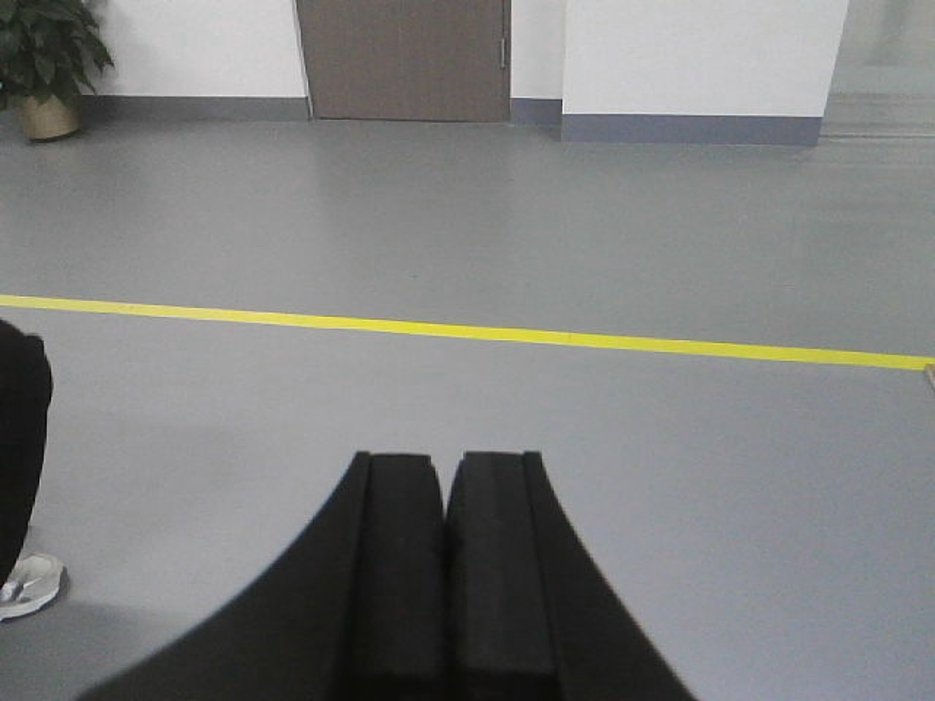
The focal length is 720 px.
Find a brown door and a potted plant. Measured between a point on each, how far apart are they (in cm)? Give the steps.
Brown door: pixel (402, 60), depth: about 316.8 cm
Potted plant: pixel (44, 60), depth: about 307.7 cm
Gap across the image: about 150.6 cm
Depth gap = 316.8 - 307.7 = 9.1 cm
Total distance = sqrt(gap across the image^2 + depth gap^2) = sqrt(150.6^2 + 9.1^2) = 150.9 cm
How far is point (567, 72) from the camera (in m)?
2.824
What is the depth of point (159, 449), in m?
1.470
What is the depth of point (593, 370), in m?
1.615
